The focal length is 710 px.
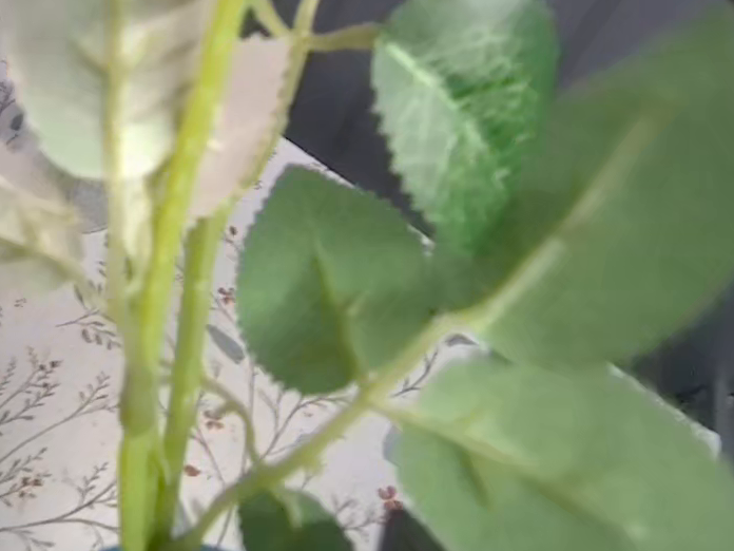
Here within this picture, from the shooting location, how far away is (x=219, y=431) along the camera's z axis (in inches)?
15.81

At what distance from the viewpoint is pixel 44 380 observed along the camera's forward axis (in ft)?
1.186

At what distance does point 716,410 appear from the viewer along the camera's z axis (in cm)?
64.6

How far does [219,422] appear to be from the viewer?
0.404m

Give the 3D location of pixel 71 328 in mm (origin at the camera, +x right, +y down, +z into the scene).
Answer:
(-166, 32, 388)

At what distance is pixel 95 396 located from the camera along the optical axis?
0.374 m

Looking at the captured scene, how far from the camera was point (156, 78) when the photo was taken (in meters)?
0.076

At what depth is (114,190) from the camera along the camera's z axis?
0.272 ft

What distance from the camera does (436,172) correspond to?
0.331ft

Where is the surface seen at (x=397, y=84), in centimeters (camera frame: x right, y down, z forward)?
(0.4, -2.3, 9.7)

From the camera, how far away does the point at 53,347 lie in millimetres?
376
